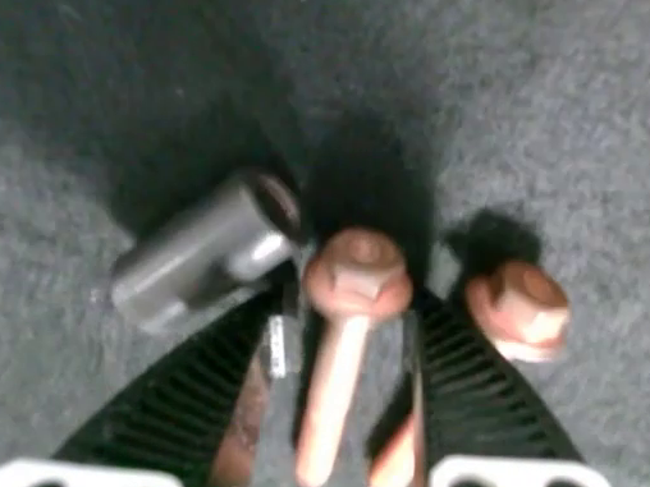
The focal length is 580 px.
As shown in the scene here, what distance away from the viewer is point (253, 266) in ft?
0.368

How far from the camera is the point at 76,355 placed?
141mm

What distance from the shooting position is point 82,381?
0.146 meters

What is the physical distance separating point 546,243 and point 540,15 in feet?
0.142

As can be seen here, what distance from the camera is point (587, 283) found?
0.116 metres

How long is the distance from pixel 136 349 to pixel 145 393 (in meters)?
0.046

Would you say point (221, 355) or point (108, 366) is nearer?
point (221, 355)

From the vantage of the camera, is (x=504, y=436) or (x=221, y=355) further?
(x=221, y=355)

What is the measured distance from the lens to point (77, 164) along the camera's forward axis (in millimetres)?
113

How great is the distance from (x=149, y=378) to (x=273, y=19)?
6.4 centimetres

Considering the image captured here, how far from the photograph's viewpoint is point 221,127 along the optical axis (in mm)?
107

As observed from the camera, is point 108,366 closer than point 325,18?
No

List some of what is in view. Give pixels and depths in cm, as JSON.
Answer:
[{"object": "black cloth", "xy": [598, 77], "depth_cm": 9.4}, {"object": "loose sleeve", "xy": [195, 261], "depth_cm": 11.1}]

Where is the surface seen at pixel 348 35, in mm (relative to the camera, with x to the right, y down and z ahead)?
(4, -35, 95)

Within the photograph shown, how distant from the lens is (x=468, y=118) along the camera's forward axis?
101 mm

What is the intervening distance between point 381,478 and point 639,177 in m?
0.097

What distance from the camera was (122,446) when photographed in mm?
86

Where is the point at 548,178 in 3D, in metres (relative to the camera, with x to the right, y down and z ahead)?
(0.041, -0.012, 0.105)
